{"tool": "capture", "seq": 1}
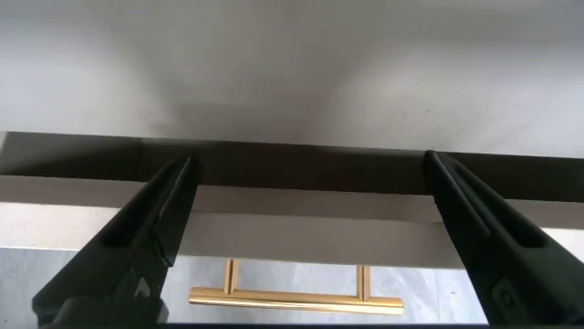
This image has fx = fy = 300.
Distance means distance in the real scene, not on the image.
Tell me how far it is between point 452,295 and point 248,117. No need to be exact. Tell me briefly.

~26 inches

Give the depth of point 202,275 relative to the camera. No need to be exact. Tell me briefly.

About 24 inches.

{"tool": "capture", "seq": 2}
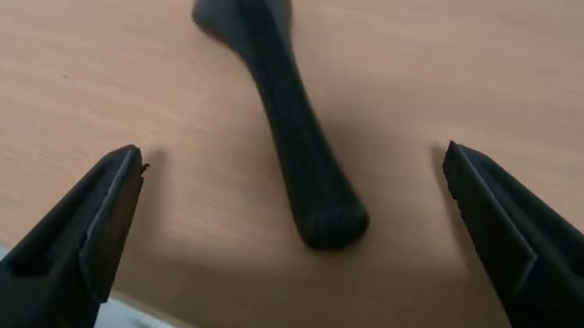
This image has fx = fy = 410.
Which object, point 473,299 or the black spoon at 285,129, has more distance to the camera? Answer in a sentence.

The black spoon at 285,129 is more distant.

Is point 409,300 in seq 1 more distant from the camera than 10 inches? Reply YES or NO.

YES.

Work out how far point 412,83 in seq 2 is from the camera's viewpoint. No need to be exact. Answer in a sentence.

It's about 7 inches away.

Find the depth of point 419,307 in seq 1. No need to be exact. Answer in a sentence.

It's about 23 inches away.

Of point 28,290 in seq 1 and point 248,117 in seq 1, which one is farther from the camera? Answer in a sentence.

Point 28,290 in seq 1 is further away.

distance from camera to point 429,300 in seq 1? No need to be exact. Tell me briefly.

About 23 inches.

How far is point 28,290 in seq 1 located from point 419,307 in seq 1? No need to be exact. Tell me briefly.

approx 32 inches

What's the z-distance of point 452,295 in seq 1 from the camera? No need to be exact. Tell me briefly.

Somewhere near 23 inches.

